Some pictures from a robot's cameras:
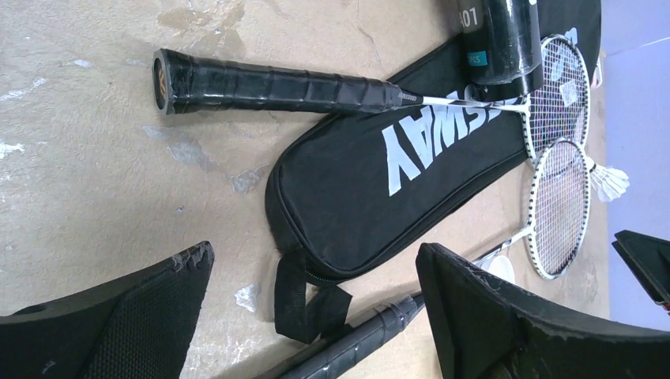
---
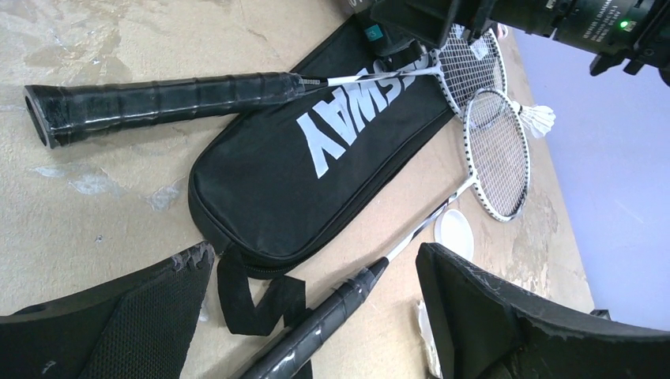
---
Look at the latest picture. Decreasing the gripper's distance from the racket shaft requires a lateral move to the left.
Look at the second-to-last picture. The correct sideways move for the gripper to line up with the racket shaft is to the left.
